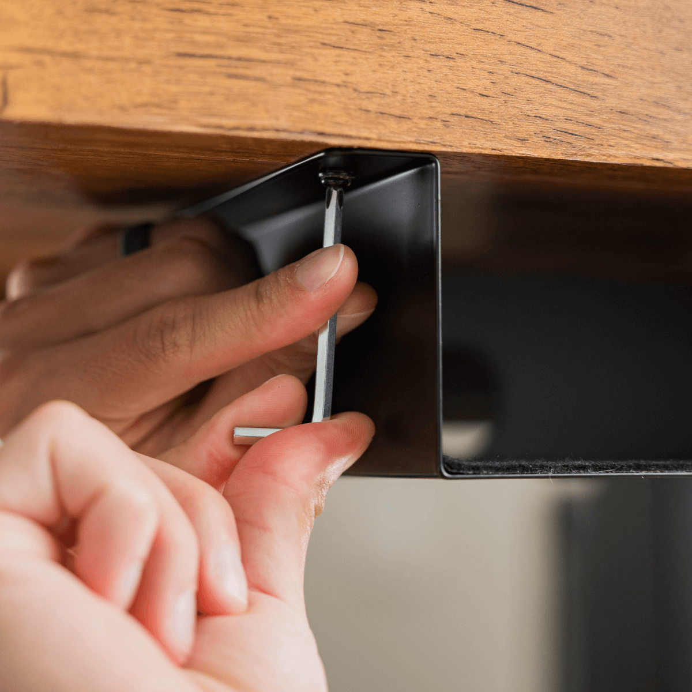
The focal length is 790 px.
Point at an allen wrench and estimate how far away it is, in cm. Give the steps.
Pixel: (328, 328)
Edge pixels: (277, 432), (345, 172)
Size in the image = sqrt((345 - 277)^2 + (432 - 172)^2) = 269 px
Actual size ≈ 6.6 cm
Distance = focal length * actual size / size in the image = 790 * 6.6 / 269 = 19.4 cm
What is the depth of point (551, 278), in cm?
26.5
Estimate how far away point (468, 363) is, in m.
0.261
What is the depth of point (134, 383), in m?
0.229
